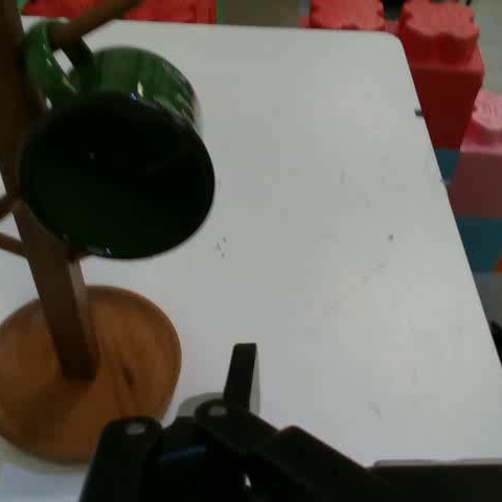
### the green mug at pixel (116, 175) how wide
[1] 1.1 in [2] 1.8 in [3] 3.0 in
3

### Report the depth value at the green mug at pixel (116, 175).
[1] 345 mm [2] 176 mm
1

